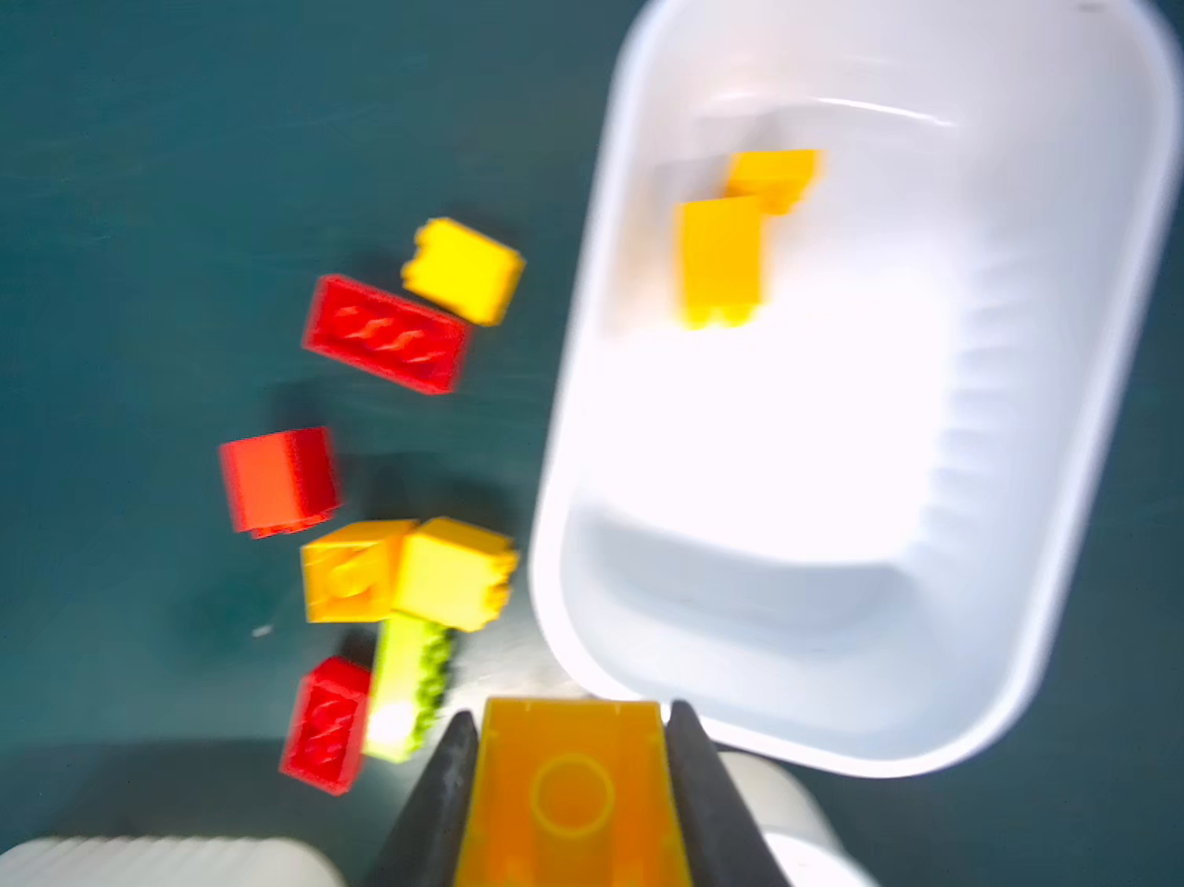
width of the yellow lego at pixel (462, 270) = 2 inches
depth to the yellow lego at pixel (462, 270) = 9 inches
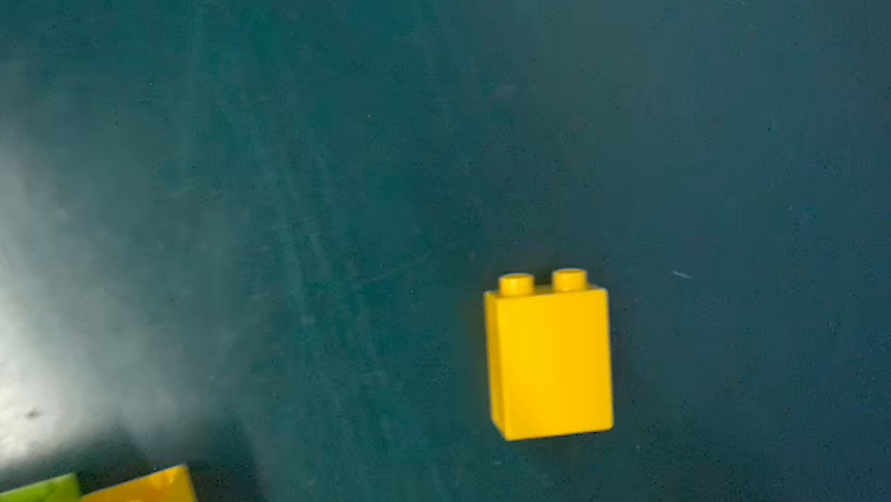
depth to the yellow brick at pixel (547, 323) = 7 inches
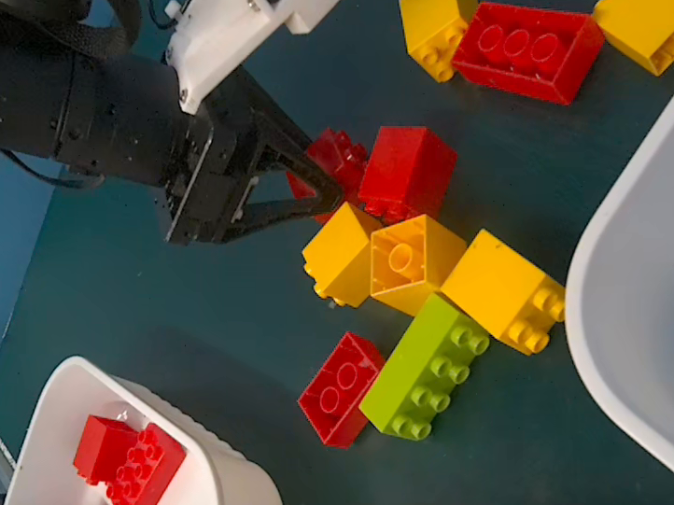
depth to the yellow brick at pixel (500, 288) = 10 inches
